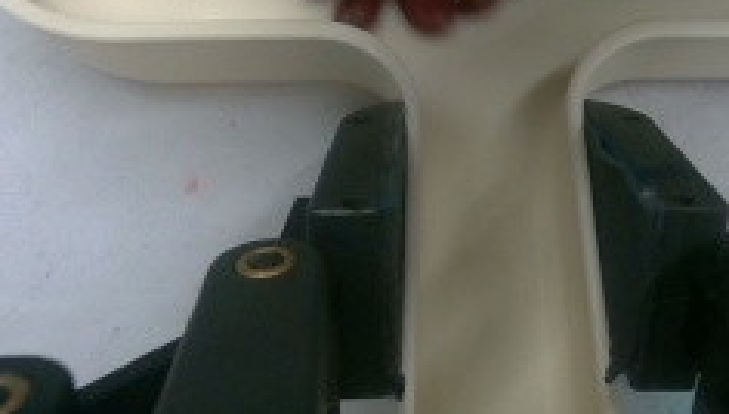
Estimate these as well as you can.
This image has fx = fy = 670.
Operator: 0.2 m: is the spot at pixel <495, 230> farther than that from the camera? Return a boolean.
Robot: False
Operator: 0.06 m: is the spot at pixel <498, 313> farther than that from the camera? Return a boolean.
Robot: True
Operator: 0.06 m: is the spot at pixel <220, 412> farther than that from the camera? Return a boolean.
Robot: False
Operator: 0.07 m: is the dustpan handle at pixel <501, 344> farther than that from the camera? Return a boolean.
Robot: True
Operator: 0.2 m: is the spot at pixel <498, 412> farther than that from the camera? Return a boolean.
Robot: False
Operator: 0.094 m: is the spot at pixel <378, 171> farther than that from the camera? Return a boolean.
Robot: False
